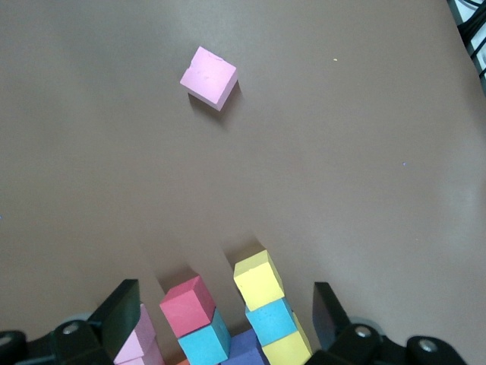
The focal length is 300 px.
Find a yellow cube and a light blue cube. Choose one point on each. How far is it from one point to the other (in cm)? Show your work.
Yellow cube: pixel (257, 277), depth ≈ 43.7 cm
Light blue cube: pixel (272, 322), depth ≈ 44.5 cm
Difference across the image ≈ 7.5 cm
Depth difference = 44.5 − 43.7 = 0.8 cm
Total distance = √(difference across the image² + depth difference²) = √(7.5² + 0.8²) = 7.5 cm
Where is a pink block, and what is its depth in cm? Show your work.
Position in the image: (209, 79)
Edge pixels: (189, 67), (230, 90)
Size in pixels = √((230 − 189)² + (90 − 67)²) = 47 px
True size ≈ 6.7 cm
Depth = focal length × true size ÷ size in pixels = 300 × 6.7 ÷ 47 = 42.8 cm
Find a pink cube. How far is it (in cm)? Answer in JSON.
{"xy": [140, 338], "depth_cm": 46.1}
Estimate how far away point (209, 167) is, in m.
0.490
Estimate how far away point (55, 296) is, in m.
0.512
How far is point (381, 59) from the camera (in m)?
0.473
